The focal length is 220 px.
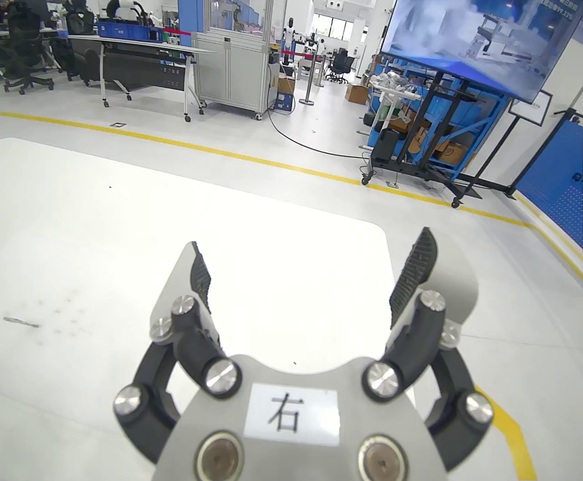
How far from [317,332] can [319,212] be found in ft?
0.862

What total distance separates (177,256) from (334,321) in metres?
0.260

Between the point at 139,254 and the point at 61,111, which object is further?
the point at 61,111

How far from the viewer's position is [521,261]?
58.33 inches

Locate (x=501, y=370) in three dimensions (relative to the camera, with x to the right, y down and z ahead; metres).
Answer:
(0.991, 0.629, 0.906)

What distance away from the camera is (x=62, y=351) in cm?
23.0

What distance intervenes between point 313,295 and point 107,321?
0.274 metres

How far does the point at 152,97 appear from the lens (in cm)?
310.6

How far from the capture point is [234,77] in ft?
8.535

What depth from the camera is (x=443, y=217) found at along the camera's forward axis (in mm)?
1763

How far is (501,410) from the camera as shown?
2.586 ft

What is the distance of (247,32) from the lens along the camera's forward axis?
8.138 ft

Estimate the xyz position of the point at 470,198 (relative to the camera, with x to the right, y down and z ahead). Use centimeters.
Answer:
(181.9, -35.6, 205.8)

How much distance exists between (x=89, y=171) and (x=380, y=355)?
2.238ft

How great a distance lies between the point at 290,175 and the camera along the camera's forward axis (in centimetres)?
199.1

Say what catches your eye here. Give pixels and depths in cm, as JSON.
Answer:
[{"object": "large screen", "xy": [468, 42], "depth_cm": 130.2}]

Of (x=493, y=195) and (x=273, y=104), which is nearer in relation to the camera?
(x=493, y=195)
